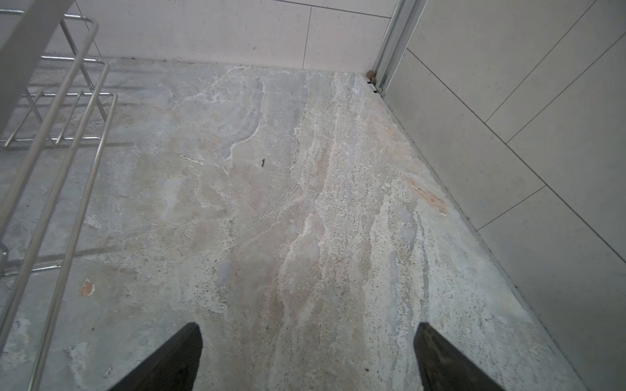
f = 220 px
Input: Camera distance of the point at x=191, y=156, in mm?
Output: ~225 millimetres.
Input: Estimate depth: the point at x=265, y=121. [mm]
Output: ~277 millimetres.
Input: farther from camera: the point at x=384, y=213 than the point at x=327, y=319?
Output: Yes.
Input: I'd like the distance from the camera to the point at x=448, y=223. [mm]
Output: ~236 millimetres.
Input: Is the point at x=326, y=80 further away from the camera than the point at x=333, y=159?
Output: Yes.
Input: how far is the point at x=191, y=156 from the point at x=333, y=159 in real life
[mm]
Output: ~154 millimetres.
